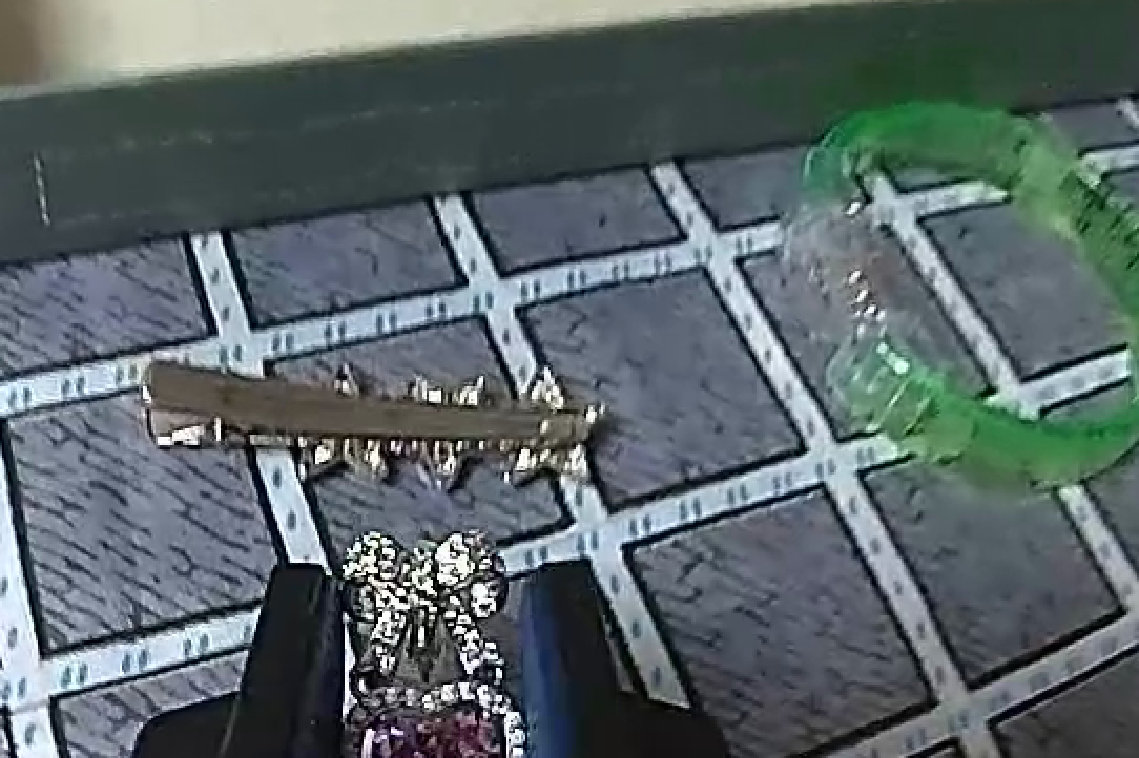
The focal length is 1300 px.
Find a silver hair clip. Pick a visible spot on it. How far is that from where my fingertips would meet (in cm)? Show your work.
Where the fingertips would meet: at (433, 608), depth ≈ 13.1 cm
Silver hair clip: at (333, 423), depth ≈ 17.5 cm
Forward = object depth - fingertip depth = 17.5 - 13.1 = 4.4 cm
Right of the fingertips ≈ -1.4 cm
Down from the fingertips ≈ -1.4 cm
Total distance = sqrt(forward^2 + right^2 + down^2) = sqrt(4.4^2 + (-1.4)^2 + (-1.4)^2) = 4.8 cm
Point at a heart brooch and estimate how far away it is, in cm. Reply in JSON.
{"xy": [438, 735], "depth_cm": 12.5}
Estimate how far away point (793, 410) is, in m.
0.19
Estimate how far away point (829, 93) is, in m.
0.22
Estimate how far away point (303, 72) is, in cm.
17.7
